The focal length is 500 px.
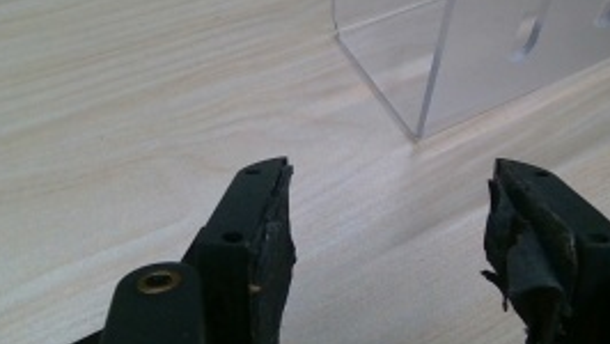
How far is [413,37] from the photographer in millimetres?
217

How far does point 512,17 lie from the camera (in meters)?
0.152

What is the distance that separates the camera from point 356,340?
0.150 metres

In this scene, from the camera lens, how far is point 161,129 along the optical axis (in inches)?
7.77

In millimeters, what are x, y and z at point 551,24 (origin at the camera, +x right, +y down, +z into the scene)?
(85, -51, 164)

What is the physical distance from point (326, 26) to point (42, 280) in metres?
0.151

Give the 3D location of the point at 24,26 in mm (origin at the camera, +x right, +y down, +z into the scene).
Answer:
(-125, -65, 233)

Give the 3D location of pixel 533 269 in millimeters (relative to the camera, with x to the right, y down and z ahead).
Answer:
(36, 15, 76)

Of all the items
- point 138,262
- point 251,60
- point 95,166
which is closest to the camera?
point 138,262

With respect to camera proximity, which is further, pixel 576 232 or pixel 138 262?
pixel 138 262

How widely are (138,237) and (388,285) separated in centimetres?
8.5

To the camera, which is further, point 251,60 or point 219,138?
point 251,60

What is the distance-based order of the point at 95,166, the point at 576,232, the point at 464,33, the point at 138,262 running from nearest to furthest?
the point at 576,232 < the point at 464,33 < the point at 138,262 < the point at 95,166

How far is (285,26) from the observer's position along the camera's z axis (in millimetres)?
228

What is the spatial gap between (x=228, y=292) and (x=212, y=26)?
0.178 metres

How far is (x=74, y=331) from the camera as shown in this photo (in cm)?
15.6

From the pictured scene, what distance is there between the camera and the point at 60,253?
0.170 meters

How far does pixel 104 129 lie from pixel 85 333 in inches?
3.12

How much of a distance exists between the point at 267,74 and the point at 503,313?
0.428 feet

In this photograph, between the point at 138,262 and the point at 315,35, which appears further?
the point at 315,35

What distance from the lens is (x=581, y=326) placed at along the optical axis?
70 mm

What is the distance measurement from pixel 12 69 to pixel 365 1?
15.1 cm

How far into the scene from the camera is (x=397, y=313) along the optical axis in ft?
0.503
